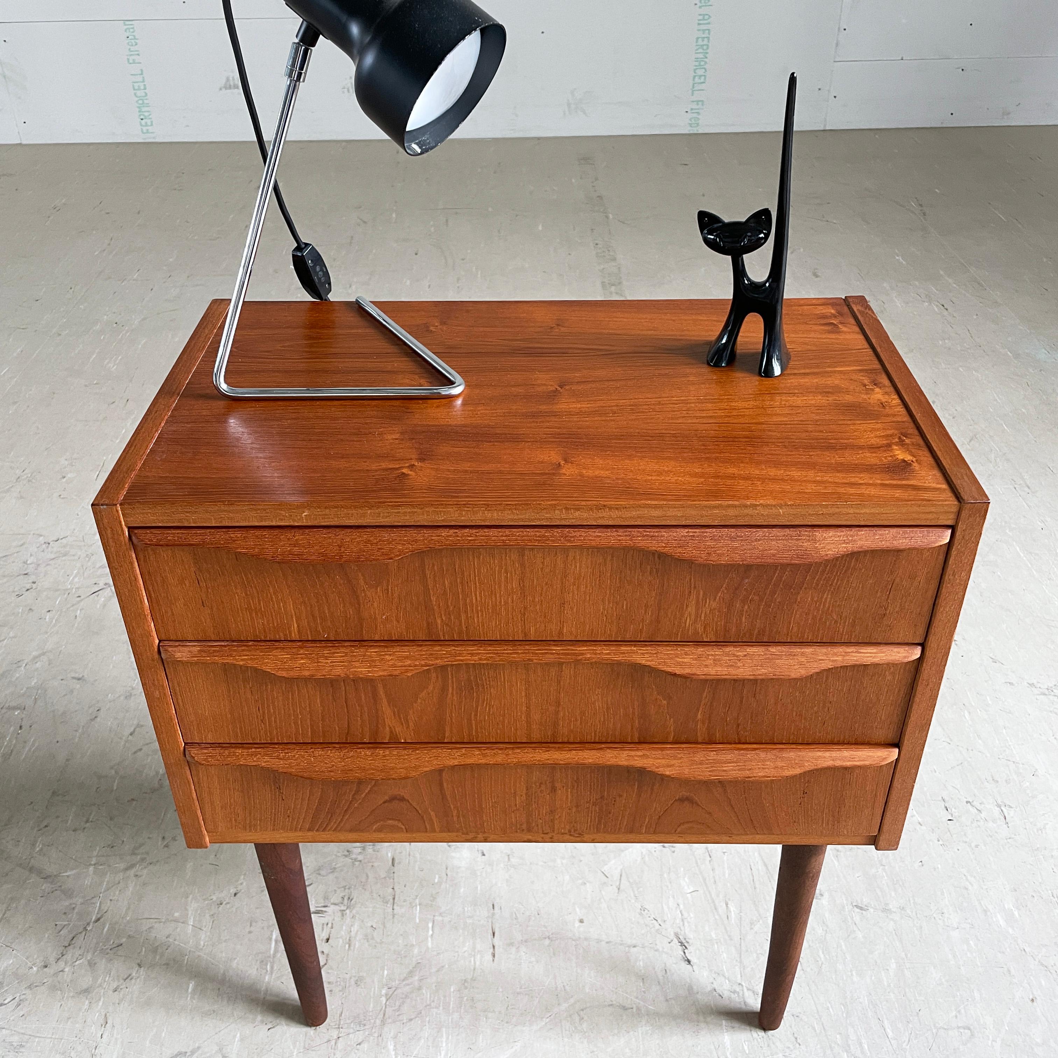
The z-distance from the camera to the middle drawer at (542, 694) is 114.4 centimetres.
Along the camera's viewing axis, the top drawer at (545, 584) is 109.5 centimetres out.
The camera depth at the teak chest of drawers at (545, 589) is 109.7 centimetres.
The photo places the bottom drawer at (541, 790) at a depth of 119.2 centimetres.
